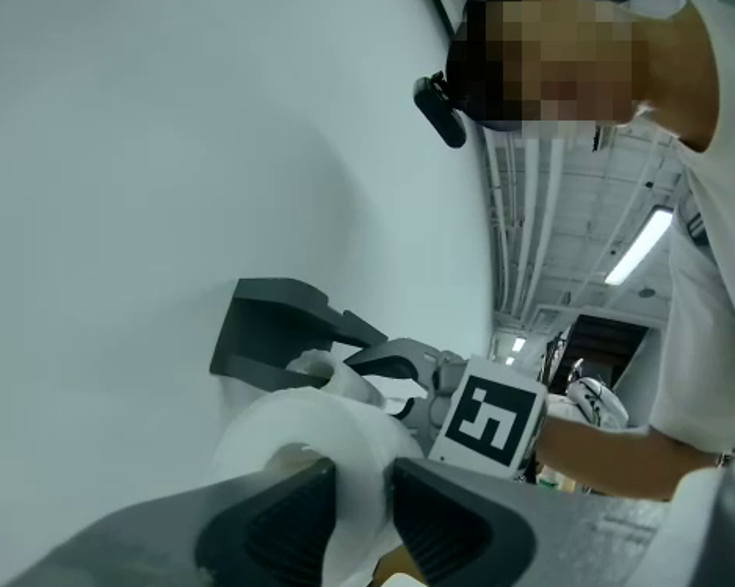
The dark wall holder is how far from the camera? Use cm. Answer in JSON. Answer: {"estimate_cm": 25.7}
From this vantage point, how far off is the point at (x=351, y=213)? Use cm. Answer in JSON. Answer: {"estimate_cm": 36.4}
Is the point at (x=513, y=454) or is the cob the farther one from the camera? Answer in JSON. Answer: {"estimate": null}
